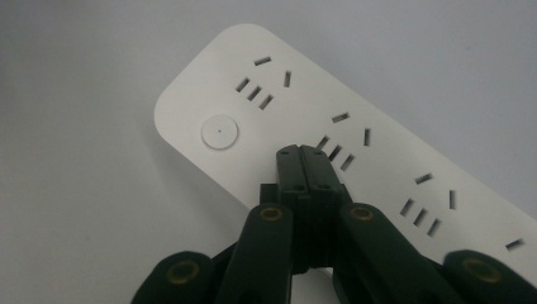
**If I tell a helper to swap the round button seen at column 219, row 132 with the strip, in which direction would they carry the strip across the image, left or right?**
left

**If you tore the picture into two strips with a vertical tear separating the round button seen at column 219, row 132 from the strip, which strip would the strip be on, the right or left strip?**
right

